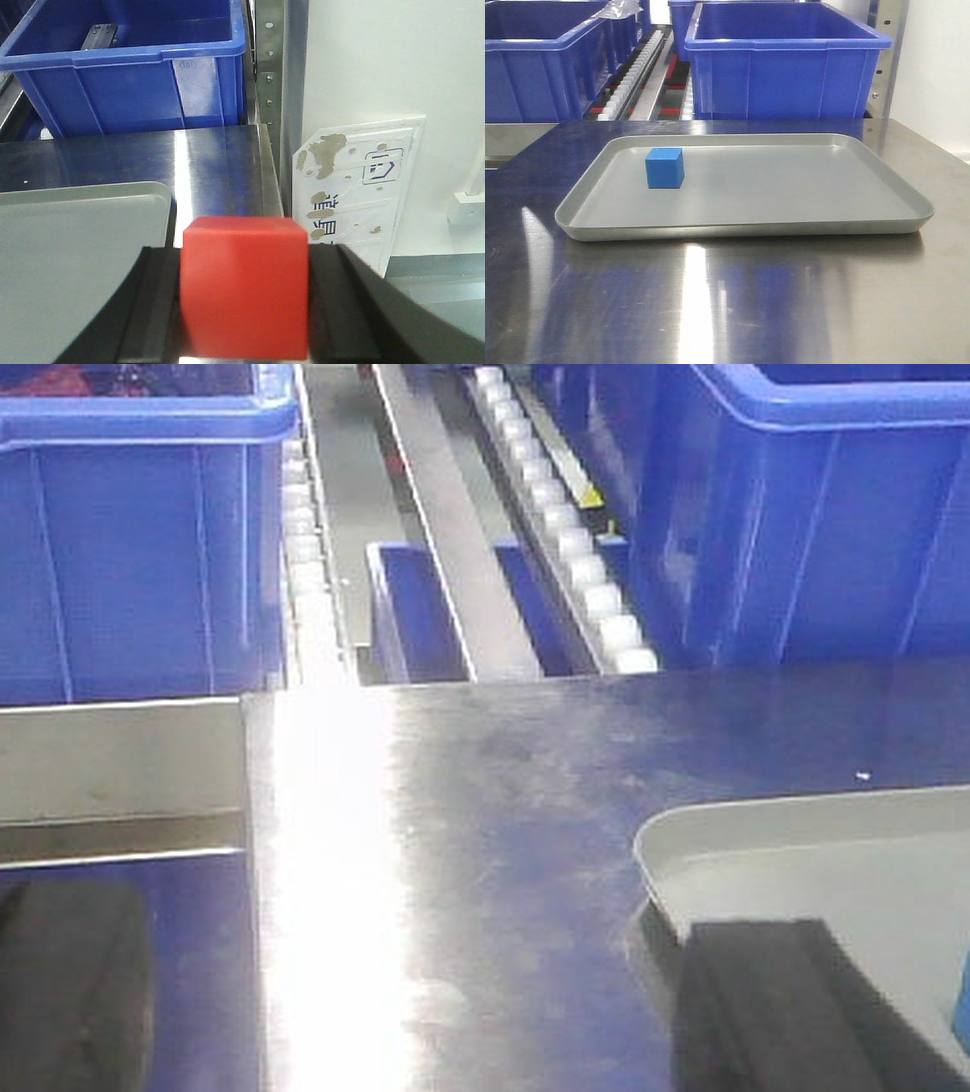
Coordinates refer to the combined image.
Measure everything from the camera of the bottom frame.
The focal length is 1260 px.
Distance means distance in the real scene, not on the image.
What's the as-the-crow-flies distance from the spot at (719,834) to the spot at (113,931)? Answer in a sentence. The straight-line distance between the spot at (719,834) and the spot at (113,931) is 39.6 cm.
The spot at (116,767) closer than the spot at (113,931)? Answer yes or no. No
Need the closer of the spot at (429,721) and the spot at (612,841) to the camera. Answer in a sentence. Comparing how far the spot at (429,721) and the spot at (612,841) are from the camera, the nearer is the spot at (612,841).
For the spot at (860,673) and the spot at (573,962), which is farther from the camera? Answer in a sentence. As for the spot at (860,673) and the spot at (573,962), the farther away is the spot at (860,673).
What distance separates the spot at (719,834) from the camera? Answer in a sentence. The spot at (719,834) appears at a camera distance of 48.8 cm.
